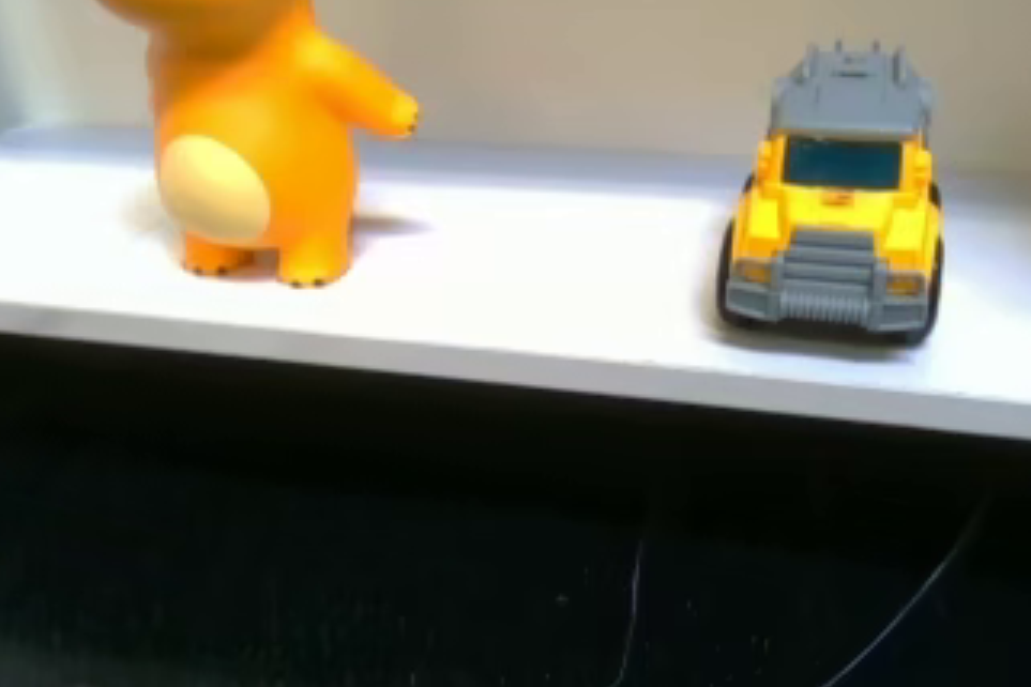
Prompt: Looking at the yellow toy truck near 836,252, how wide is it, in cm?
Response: 5.3 cm

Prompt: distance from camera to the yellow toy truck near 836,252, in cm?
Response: 28.0 cm

